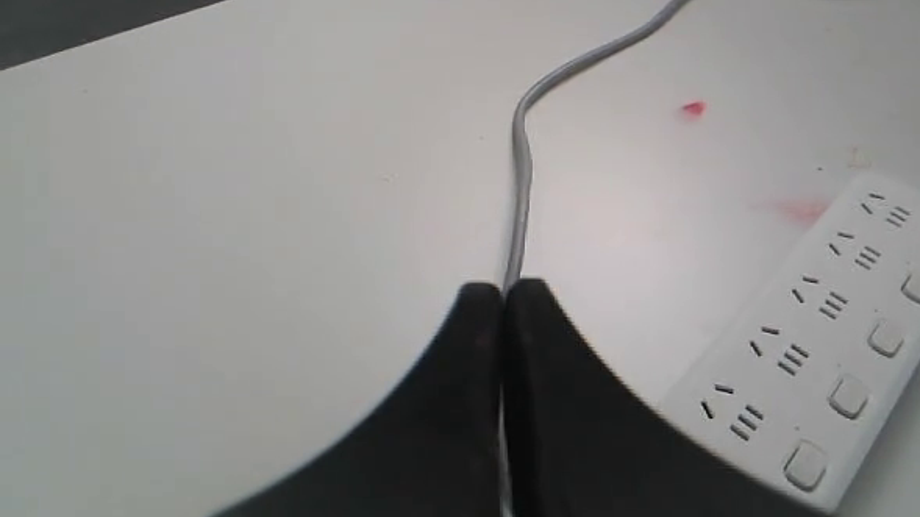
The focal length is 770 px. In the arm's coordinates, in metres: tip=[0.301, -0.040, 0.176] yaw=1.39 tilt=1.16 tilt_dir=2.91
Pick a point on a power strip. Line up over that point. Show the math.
Power strip: pixel (853, 336)
Spot straight below the gripper: below the image
Error right in the image ≈ 0.173 m
Error up in the image ≈ 0.127 m
Image right, in the arm's axes = (cos(yaw), sin(yaw)) = (cos(1.39), sin(1.39)) = (0.180, 0.984)
Image up, in the arm's axes = (-sin(yaw), cos(yaw)) = (-0.984, 0.180)
Move = error right × image right + error up × image up = 0.173 × (0.180, 0.984) + 0.127 × (-0.984, 0.180) = (-0.094, 0.193) m
New position = tip + move = (0.301, -0.040) + (-0.094, 0.193) = (0.207, 0.153) m
Length of the move = √((-0.094)² + 0.193²) = 0.215 m
Lined up to begin with (within 0.02 m)? 0.215 ≥ 0.02, so no
